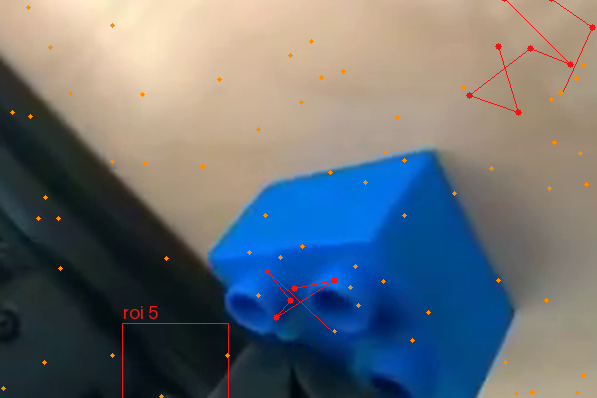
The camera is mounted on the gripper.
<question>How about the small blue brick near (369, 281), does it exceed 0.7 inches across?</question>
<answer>Yes.</answer>
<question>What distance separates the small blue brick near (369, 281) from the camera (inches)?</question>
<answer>3.2 inches.</answer>
